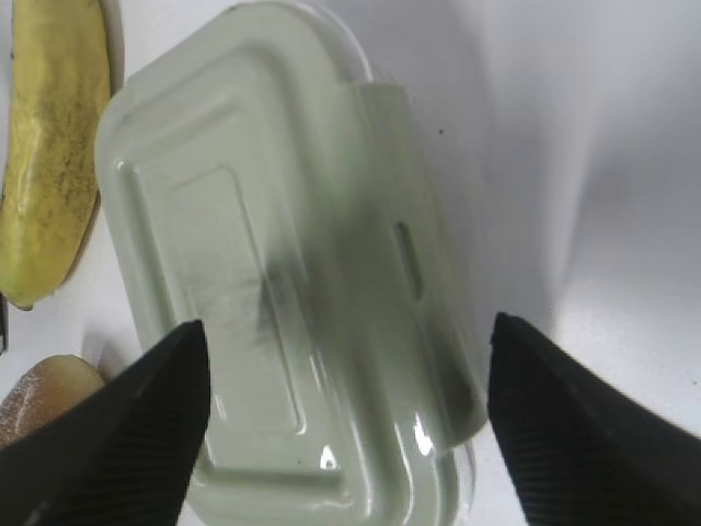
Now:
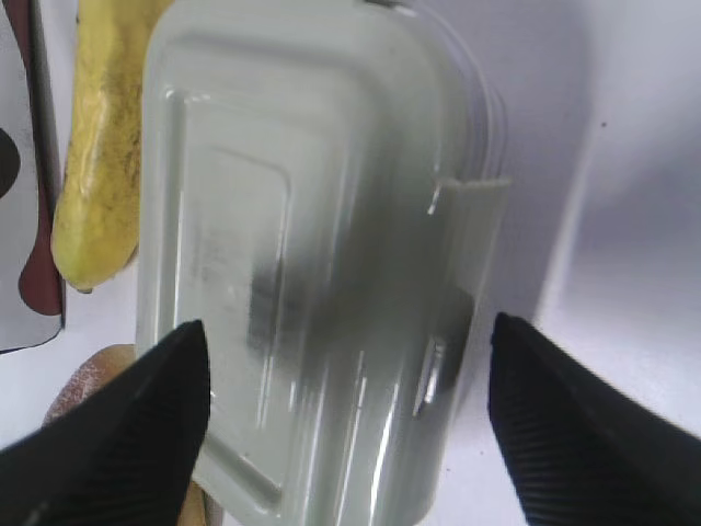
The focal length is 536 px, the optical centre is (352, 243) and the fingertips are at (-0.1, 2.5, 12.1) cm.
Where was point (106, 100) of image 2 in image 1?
[39, 125]
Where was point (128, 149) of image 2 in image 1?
[61, 169]
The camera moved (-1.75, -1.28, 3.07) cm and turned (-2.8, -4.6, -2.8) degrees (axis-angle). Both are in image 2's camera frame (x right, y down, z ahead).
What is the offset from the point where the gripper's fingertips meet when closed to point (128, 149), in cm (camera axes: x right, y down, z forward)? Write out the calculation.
Match in image 1: (61, 169)
Lens distortion: small
Corrected for the turn = (61, 169) rotated by (2.8, 4.6, 2.8) degrees = (117, 133)
Parallax in y = 133 - 149 = -16 px
Pixels from centre = 133 - 243 = -110 px
Depth = (focal length * move down - pixels from centre * move ahead) / parallax = (536 * (-1.28) - (-110) * 3.07) / (-16) = (-686.08 - (-337.7)) / (-16) = -348.38 / (-16) = 21.8 cm
Right of the camera = (x - centre x) * depth / focal length = (128 - 352) * 21.8 / 536 = -9.1 cm
Down from the camera = (y - centre y) * depth / focal length = (149 - 243) * 21.8 / 536 = -3.8 cm
Offset = (right, down, depth) - fingertips = (-9.1, -3.8, 21.8) - (-0.1, 2.5, 12.1) = (-9.0, -6.3, 9.7) cm
Is that point where the fingertips would close? no
